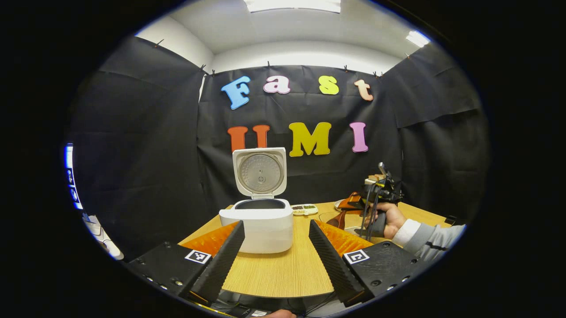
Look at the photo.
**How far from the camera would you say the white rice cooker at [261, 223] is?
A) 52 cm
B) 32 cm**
B

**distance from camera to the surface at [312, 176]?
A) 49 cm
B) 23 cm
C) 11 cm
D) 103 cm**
D

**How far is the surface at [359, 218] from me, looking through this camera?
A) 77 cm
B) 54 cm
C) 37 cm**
B

